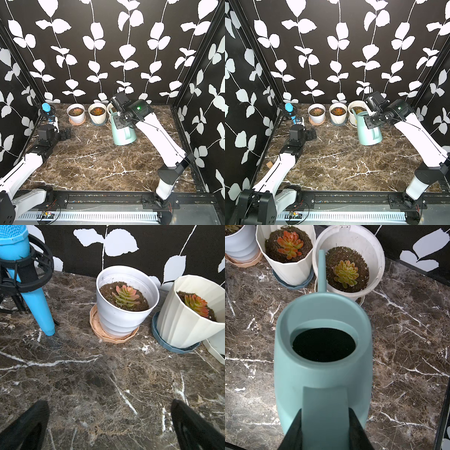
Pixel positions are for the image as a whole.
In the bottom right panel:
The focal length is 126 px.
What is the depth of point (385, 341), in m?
0.426
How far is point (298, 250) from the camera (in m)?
0.339
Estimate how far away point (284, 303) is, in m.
0.407
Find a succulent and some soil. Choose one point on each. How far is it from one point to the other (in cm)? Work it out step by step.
Succulent: at (346, 272), depth ≈ 31.0 cm
Soil: at (332, 258), depth ≈ 33.3 cm
Offset in the image plane ≈ 5.7 cm
Depth offset = 33.3 − 31.0 = 2.3 cm
Distance = √(offset in the image plane² + depth offset²) = √(5.7² + 2.3²) = 6.1 cm
